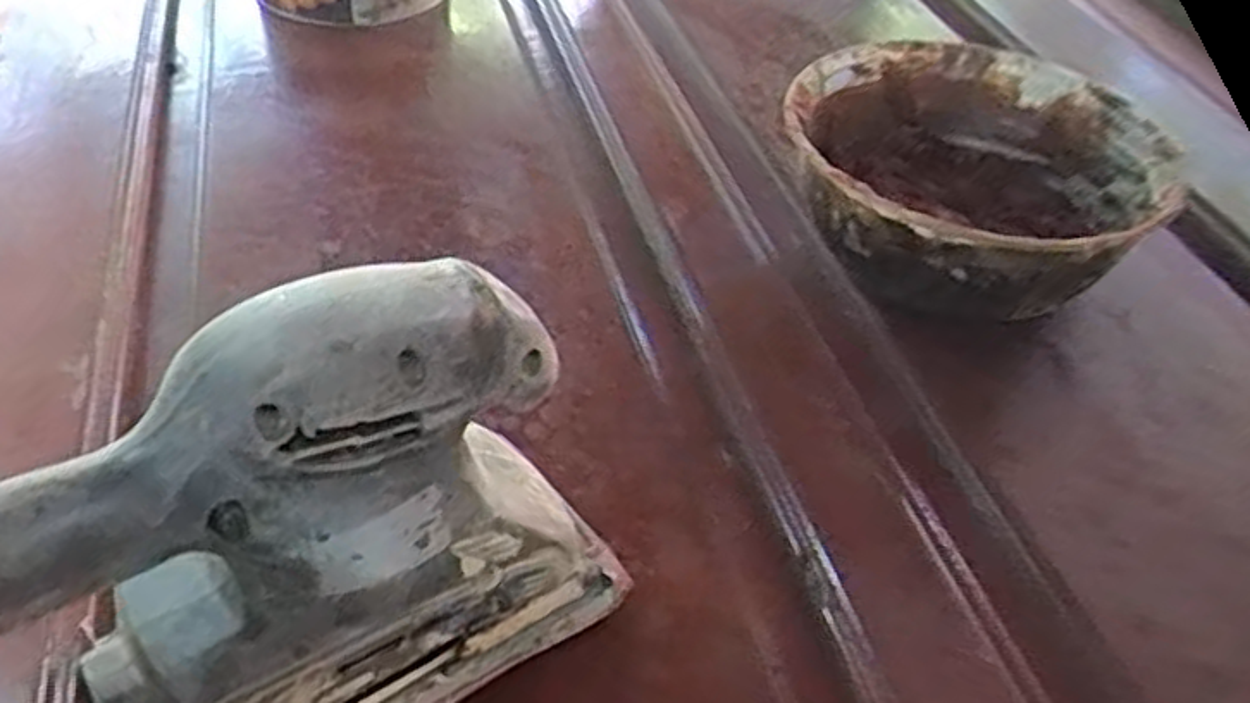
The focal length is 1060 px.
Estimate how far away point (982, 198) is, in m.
0.56
